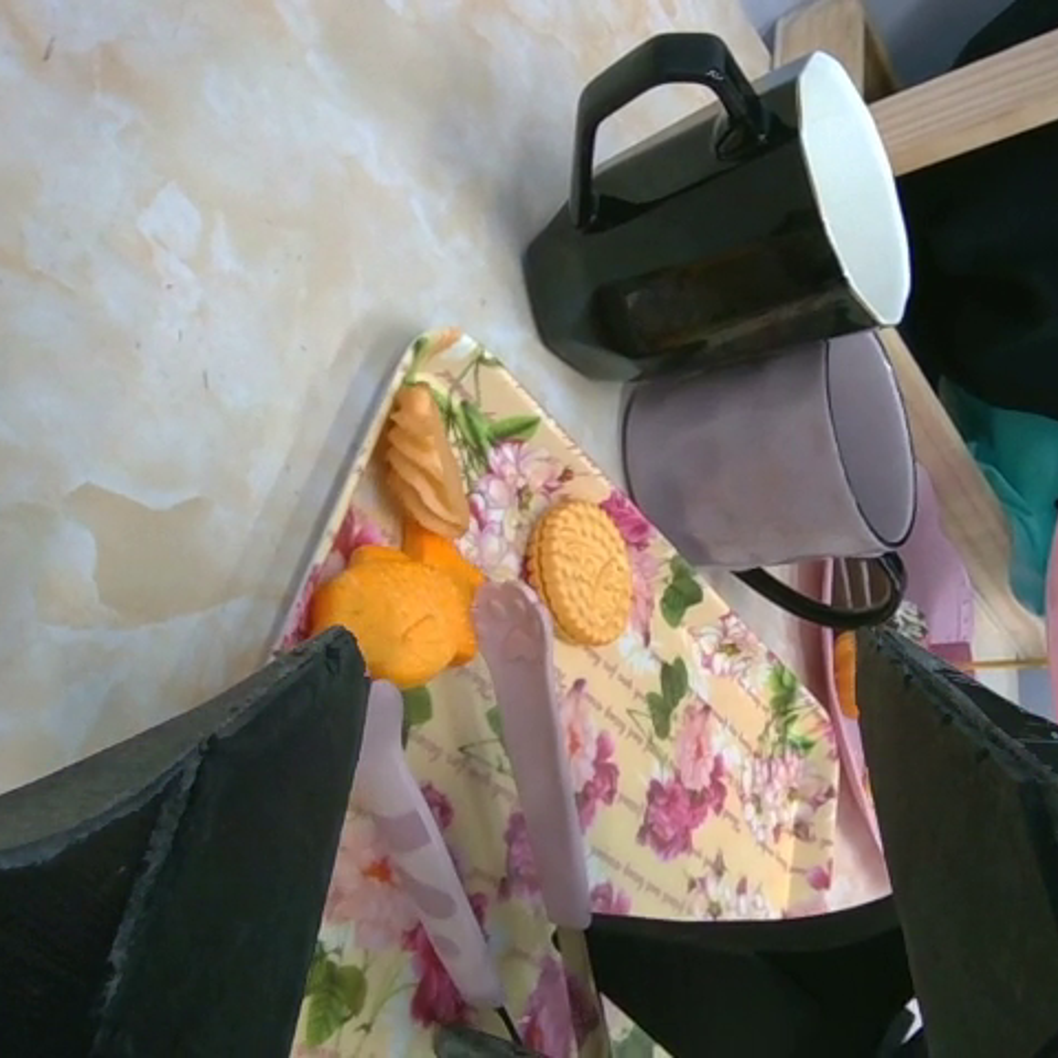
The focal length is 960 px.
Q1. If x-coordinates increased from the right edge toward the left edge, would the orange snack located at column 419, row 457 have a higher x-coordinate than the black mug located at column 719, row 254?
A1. yes

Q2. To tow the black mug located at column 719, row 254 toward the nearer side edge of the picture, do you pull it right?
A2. yes

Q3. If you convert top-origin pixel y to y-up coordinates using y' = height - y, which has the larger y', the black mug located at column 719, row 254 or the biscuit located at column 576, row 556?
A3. the black mug

